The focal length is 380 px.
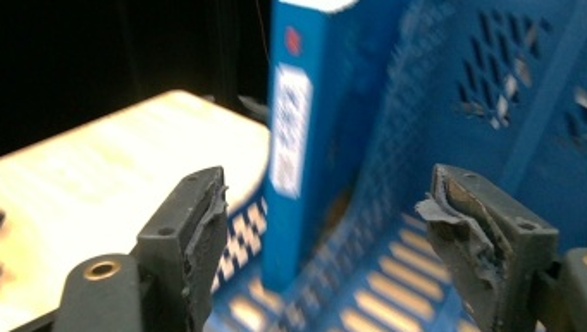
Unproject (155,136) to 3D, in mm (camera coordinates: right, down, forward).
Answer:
(-194, -41, 530)

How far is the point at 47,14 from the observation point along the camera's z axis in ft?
3.614

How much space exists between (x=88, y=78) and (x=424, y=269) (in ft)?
4.232

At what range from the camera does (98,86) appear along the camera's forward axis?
1312 millimetres

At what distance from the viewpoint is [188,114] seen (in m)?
0.586

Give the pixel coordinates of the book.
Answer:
(312, 121)

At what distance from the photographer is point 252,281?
0.339 meters

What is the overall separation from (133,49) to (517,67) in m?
1.357

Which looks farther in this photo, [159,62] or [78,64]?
[159,62]

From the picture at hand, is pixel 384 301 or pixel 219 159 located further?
pixel 219 159

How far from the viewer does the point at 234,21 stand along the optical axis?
4.831 ft

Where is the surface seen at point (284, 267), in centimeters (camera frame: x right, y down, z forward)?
(-0.7, 8.3, 30.6)

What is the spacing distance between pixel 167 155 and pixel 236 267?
21.7cm

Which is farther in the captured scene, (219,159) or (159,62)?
(159,62)

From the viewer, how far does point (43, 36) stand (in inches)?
43.97

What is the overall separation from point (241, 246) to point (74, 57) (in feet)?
3.850

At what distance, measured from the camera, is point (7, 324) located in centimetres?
29.9

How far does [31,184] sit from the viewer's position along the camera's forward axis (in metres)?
0.436
